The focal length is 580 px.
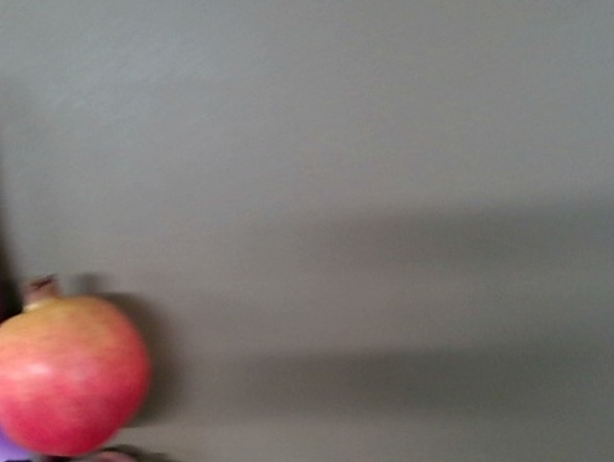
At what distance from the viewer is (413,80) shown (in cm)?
28.3

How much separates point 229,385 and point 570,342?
0.18m

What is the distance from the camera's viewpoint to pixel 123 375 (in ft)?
0.87

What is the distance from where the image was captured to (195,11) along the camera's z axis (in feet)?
0.93

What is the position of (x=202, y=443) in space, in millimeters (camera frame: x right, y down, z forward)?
(-59, 120, 314)

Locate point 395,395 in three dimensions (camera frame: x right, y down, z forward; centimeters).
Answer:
(4.6, 8.8, 30.6)

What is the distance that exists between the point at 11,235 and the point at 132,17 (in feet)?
0.44

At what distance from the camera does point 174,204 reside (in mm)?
296

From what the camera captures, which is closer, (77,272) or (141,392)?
(141,392)

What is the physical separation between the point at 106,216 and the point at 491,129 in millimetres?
198

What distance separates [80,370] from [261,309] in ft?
0.32

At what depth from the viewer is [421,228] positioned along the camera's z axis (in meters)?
0.29

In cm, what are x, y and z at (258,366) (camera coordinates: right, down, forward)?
(-2.6, 7.3, 30.6)

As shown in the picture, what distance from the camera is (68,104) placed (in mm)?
290

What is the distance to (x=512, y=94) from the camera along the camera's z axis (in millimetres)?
282

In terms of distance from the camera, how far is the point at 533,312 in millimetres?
296

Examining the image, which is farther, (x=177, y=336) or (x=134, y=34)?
(x=177, y=336)

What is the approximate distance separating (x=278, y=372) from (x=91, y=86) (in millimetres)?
178

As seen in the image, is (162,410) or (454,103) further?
(162,410)

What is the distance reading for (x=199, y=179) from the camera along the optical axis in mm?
293
